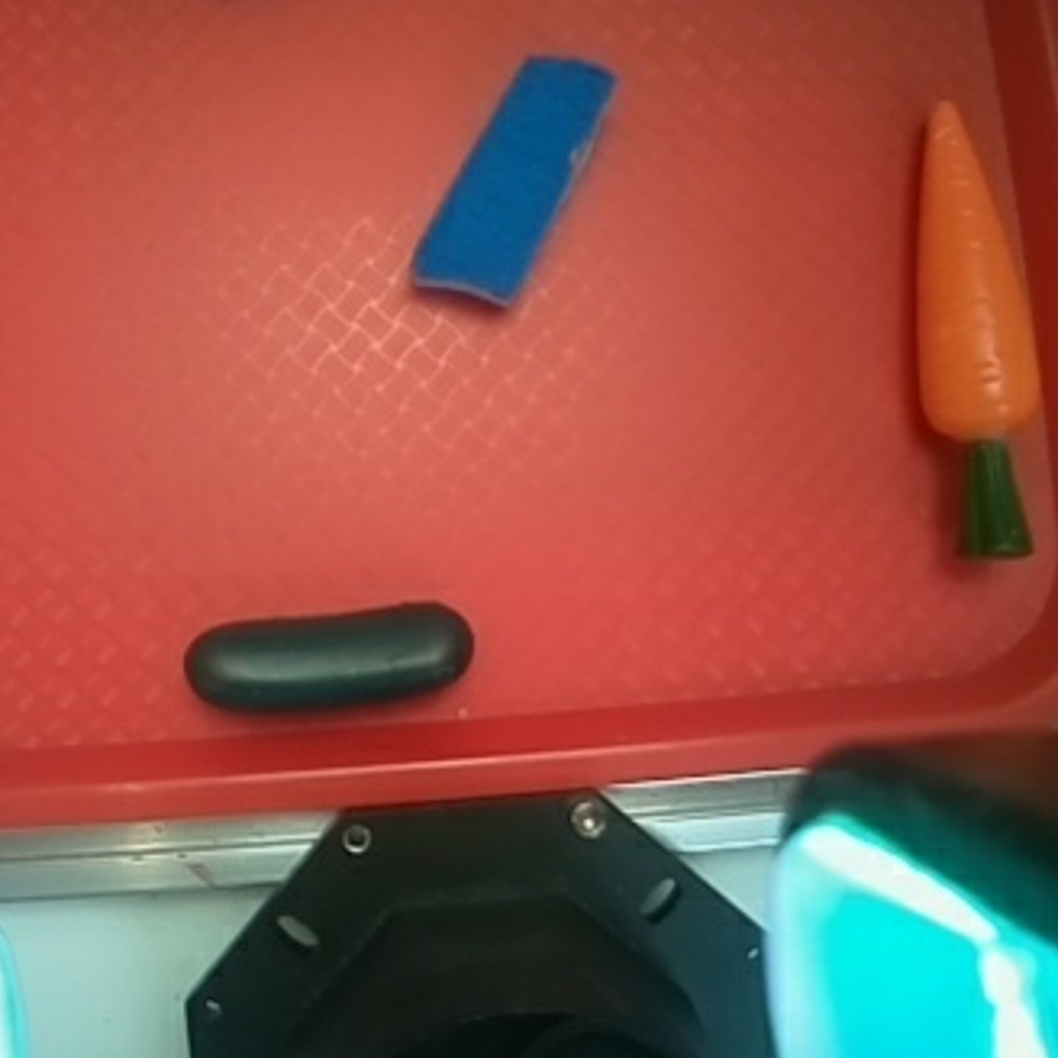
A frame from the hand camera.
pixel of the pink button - no pink button in this image
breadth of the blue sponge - 2.9 centimeters
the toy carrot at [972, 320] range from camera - 27.5 centimeters
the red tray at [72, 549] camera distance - 29.0 centimeters
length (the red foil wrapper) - not in view
